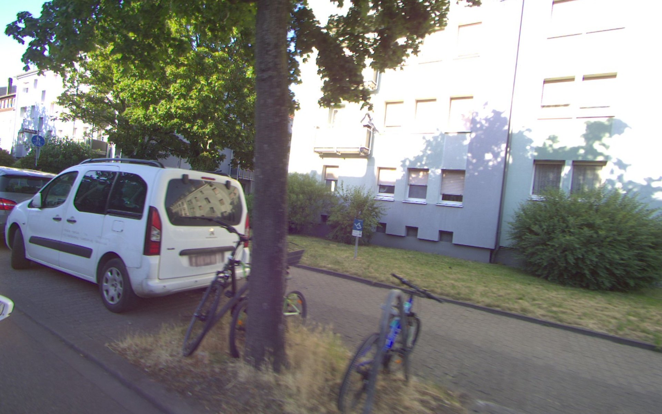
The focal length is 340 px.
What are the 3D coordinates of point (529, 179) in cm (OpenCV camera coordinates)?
(694, -123, 1200)

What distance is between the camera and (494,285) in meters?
7.79

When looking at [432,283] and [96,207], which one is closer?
[96,207]

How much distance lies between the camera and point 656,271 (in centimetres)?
821

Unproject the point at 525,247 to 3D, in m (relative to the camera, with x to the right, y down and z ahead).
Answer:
(5.38, 0.83, 9.50)

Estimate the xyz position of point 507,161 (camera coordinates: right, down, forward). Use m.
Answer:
(6.31, -1.90, 12.30)

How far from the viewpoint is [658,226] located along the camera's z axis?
29.0ft

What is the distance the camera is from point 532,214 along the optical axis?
10.1 metres

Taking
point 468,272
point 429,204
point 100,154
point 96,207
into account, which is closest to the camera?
point 96,207

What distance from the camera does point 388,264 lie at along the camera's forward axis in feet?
29.4

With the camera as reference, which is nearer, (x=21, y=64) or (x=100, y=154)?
(x=21, y=64)

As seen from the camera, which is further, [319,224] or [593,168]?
[319,224]

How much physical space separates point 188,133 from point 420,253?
12.0m

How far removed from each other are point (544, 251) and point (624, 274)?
171cm

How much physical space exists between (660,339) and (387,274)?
457 cm

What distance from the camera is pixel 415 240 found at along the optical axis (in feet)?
45.2

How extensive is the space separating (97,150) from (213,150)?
43.9 ft

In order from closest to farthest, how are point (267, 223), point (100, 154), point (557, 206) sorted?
point (267, 223)
point (557, 206)
point (100, 154)

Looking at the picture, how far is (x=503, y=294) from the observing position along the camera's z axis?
22.5 feet

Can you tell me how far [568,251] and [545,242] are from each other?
2.69ft

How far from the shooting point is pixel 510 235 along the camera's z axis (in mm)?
10292

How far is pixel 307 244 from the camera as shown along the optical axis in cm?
1137

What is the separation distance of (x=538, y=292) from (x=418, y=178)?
287 inches
